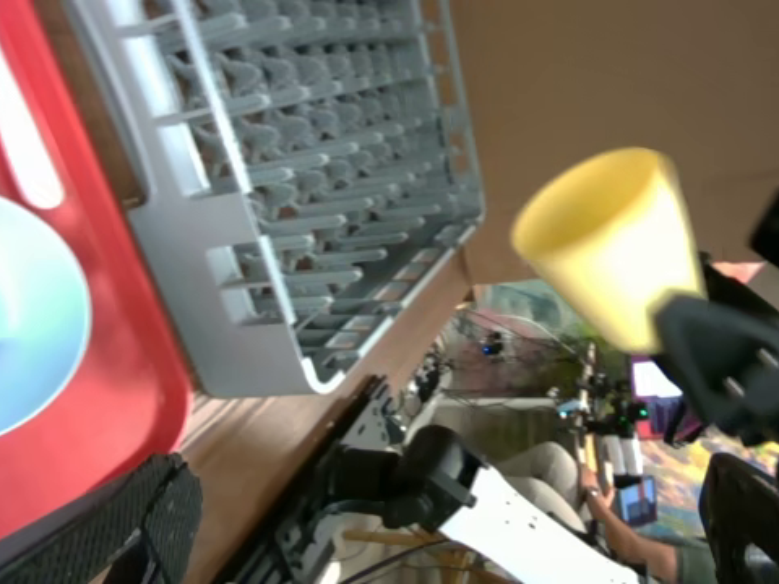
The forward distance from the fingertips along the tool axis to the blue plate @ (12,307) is 18.0 centimeters.
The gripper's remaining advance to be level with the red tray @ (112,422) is 19.9 centimeters.
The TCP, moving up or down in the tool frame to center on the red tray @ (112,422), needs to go 15.5 centimeters down.
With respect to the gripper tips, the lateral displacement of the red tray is 22.2 centimeters to the left.
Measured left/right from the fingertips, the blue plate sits 23.9 centimeters to the left.
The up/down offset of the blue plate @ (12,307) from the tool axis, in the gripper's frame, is 6.0 centimeters down.
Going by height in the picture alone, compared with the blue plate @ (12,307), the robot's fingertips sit lower.
